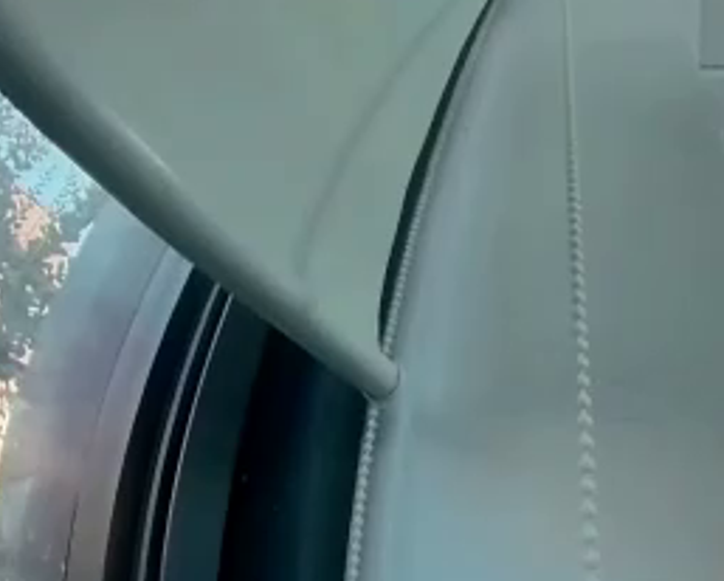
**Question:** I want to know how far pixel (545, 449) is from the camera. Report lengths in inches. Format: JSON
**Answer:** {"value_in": 7.0}

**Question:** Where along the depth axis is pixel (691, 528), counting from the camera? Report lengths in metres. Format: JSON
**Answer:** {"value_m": 0.116}

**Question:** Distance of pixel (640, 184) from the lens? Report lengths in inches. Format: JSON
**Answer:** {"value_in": 9.4}

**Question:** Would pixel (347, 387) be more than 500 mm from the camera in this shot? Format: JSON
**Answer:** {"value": false}

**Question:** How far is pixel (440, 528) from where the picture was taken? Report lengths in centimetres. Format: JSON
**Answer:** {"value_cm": 18.7}

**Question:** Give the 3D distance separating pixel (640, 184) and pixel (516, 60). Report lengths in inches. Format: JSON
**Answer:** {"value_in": 9.6}

